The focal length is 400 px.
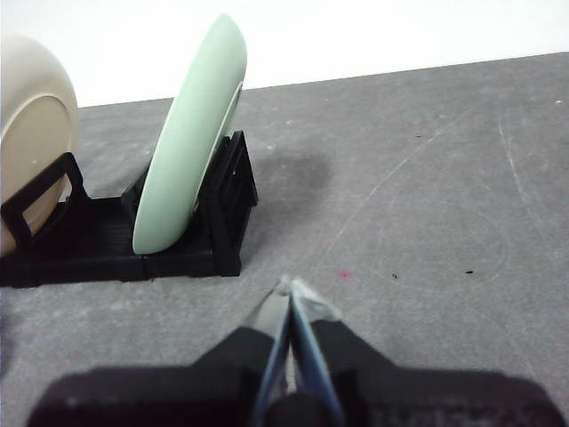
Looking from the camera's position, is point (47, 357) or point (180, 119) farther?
point (47, 357)

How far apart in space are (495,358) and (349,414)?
0.207 meters

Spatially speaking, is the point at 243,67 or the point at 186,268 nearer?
the point at 243,67

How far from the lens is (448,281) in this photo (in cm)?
28.6

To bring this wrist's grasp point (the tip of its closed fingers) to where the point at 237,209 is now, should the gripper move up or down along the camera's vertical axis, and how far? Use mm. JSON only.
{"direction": "up", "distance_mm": 28}

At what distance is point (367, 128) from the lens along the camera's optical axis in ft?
1.728

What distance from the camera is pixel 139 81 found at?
76.6 centimetres

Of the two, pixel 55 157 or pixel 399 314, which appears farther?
pixel 55 157

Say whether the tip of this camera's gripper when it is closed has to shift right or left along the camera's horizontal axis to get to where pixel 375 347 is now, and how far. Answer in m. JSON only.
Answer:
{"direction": "right", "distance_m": 0.052}

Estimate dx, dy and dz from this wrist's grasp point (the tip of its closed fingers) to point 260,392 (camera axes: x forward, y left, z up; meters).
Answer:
(-0.057, 0.006, -0.009)

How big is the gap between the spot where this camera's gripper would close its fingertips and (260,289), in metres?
0.179

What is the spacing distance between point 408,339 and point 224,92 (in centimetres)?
19.4

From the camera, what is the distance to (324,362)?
3.19 inches

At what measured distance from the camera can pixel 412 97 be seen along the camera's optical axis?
59.6cm

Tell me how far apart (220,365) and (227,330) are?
0.210 meters

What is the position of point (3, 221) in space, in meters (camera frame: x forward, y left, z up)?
(0.318, 0.228, -0.008)

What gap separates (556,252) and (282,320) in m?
0.274

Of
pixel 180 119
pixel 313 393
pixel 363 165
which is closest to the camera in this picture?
pixel 313 393

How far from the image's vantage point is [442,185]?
15.29 inches

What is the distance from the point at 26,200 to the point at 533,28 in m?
0.754

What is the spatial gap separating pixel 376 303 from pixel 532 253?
12.5cm

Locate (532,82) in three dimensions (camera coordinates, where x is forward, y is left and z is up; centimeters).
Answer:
(57.9, -34.6, 18.7)

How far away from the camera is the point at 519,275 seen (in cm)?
28.1

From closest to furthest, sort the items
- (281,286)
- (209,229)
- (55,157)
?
(281,286) → (209,229) → (55,157)

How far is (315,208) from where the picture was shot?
1.275 ft

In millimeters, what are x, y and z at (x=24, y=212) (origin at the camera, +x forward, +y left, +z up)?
(338, 224, 0)

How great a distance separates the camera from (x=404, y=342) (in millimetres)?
249
